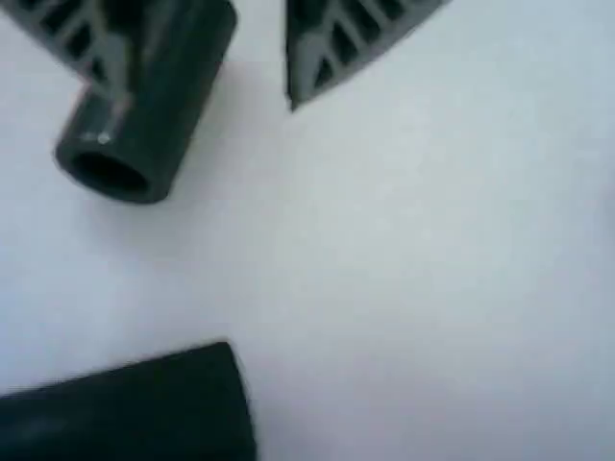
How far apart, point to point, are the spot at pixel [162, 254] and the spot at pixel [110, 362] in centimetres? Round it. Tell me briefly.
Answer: approx 6 centimetres
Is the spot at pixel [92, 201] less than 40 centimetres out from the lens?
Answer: yes
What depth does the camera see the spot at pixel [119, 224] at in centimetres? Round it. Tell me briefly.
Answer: That's 18 centimetres.
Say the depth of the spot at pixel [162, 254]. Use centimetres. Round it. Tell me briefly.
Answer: I'd estimate 18 centimetres.
